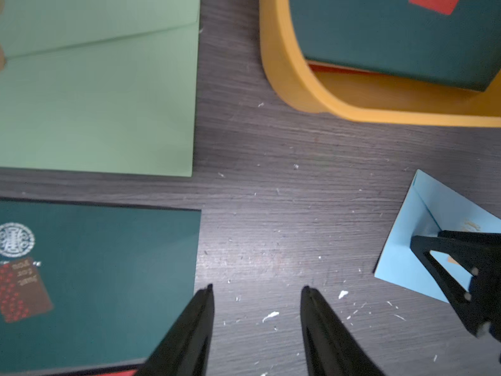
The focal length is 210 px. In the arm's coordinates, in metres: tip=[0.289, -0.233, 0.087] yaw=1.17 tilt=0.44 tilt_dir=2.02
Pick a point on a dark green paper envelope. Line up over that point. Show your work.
Dark green paper envelope: at (114, 255)
Going straight down, the gripper lands at: (224, 238)
Offset right in the image: about -0.075 m
Offset up in the image: about -0.002 m
Image right, in the arm's axes = (cos(yaw), sin(yaw)) = (cos(1.17), sin(1.17)) = (0.390, 0.921)
Image up, in the arm's axes = (-sin(yaw), cos(yaw)) = (-0.921, 0.390)
Move = offset right * image right + offset up * image up = -0.075 * (0.390, 0.921) + (-0.002) * (-0.921, 0.390) = (-0.027, -0.070) m
New position = tip + move = (0.289, -0.233) + (-0.027, -0.070) = (0.262, -0.303) m
Distance to move = sqrt((-0.027)^2 + (-0.070)^2) = 0.075 m
Lined up to begin with (within 0.02 m)? 0.075 >= 0.02, so no
